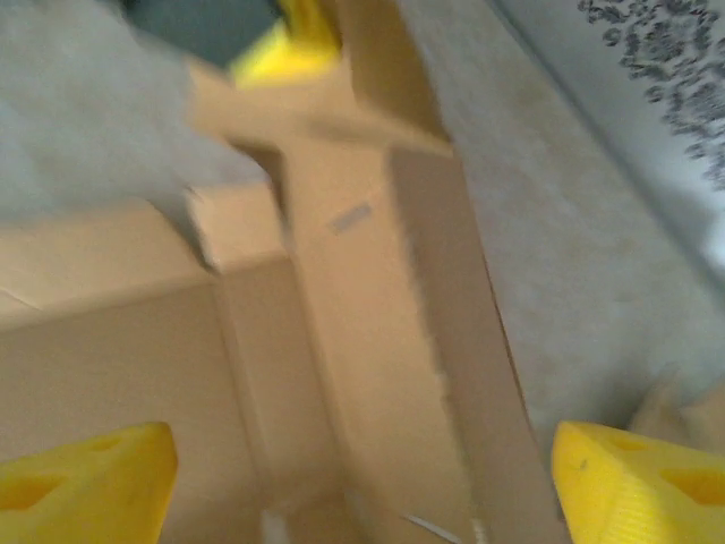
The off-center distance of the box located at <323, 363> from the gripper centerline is 25 millimetres left.
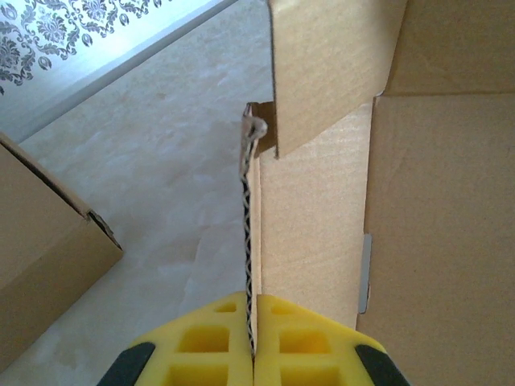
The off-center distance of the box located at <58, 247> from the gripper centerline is 119 millimetres left.
